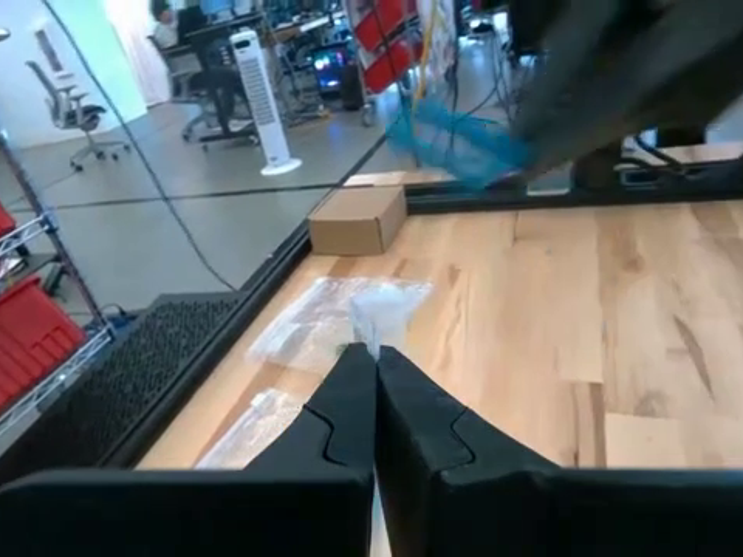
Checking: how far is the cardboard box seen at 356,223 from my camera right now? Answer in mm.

It's 645 mm away.

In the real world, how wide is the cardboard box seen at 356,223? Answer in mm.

Around 129 mm, I'd say.

